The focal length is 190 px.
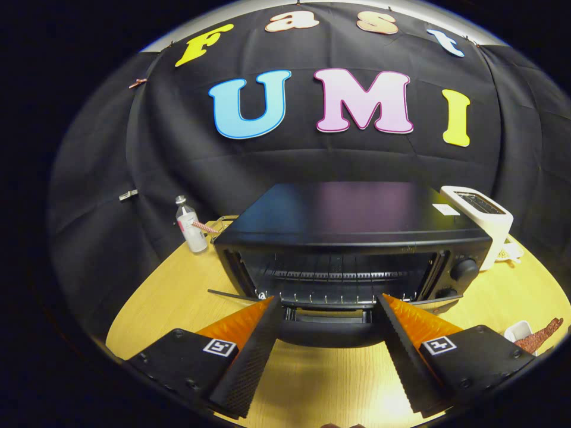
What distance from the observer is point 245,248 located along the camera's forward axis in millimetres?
212

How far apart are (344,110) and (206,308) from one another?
2.512ft

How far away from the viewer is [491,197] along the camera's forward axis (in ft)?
1.784

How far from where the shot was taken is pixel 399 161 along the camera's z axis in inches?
23.45

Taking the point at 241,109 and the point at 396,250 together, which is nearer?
the point at 396,250

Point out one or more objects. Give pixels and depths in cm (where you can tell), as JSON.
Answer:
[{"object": "wooden table", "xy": [168, 303]}, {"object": "small white dish", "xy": [517, 329]}, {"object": "black toaster oven", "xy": [352, 238], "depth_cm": 18.4}, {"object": "white pop-up toaster", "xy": [484, 215], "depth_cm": 21.5}, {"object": "wire rack", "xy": [334, 276]}, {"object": "small clear bottle", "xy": [190, 227]}]

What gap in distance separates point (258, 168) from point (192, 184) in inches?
11.69

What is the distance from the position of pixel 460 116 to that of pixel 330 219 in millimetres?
823

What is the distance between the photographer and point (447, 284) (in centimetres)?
16.8

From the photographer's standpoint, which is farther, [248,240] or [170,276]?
[170,276]

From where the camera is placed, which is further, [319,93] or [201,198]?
[201,198]

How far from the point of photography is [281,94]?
1.889ft

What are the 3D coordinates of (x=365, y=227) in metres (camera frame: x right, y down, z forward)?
(0.086, 0.017, 0.197)

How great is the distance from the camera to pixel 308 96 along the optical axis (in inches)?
22.32

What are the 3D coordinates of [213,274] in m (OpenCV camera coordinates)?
(-0.184, 0.165, 0.440)

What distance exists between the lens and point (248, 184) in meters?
0.732

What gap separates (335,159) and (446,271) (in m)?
0.570

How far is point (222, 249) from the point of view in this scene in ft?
0.733
